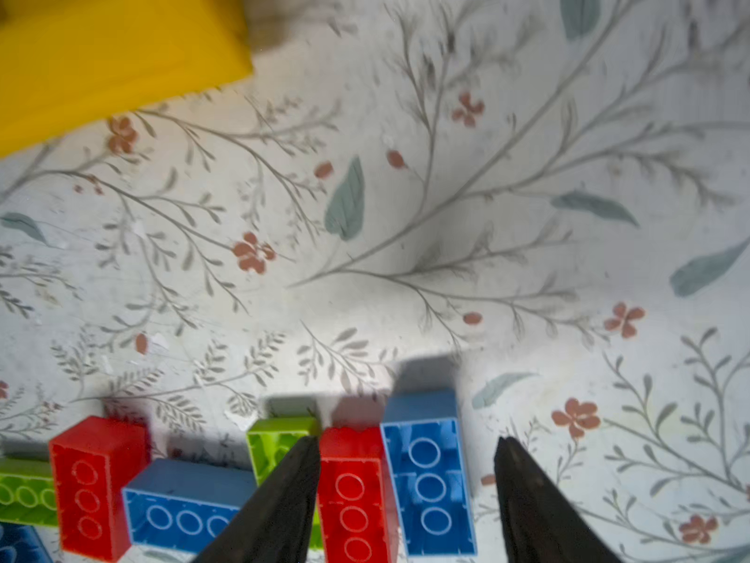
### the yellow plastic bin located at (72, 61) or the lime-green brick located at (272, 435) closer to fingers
lime-green brick

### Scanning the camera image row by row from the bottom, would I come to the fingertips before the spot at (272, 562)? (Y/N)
N.

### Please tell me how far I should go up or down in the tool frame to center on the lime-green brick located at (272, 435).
Down: 4.7 centimeters.

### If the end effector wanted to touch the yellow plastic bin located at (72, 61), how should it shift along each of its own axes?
Left: 10.8 centimeters / up: 10.0 centimeters / forward: 5.4 centimeters.

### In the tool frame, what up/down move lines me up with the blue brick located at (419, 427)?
Down: 2.7 centimeters.

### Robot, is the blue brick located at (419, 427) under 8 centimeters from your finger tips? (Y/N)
Y.

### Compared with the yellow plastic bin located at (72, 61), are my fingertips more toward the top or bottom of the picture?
Bottom.

